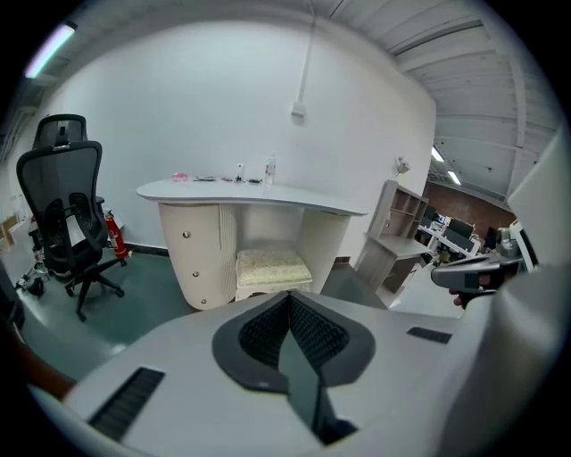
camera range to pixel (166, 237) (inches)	19
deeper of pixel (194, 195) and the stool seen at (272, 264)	stool seen at (272, 264)
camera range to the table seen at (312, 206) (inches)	23
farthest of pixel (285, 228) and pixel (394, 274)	pixel (394, 274)
